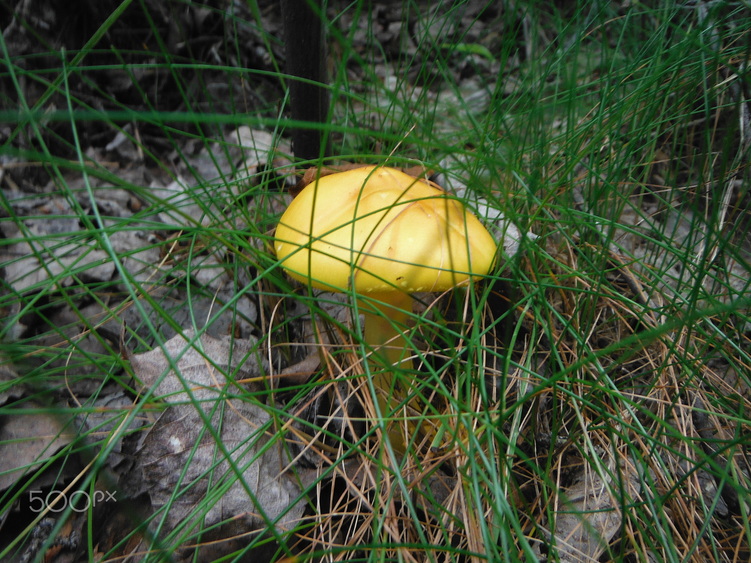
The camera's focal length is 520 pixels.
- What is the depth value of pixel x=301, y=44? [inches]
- It's 8.3 in away.
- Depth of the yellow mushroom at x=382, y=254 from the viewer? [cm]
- 15.6 cm or so.
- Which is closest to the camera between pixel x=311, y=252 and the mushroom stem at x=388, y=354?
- That would be pixel x=311, y=252.
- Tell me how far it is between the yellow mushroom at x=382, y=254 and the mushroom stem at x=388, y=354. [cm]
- The distance is about 5.8 cm.
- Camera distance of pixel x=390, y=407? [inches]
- Around 7.2 in.
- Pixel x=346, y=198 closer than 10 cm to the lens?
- No
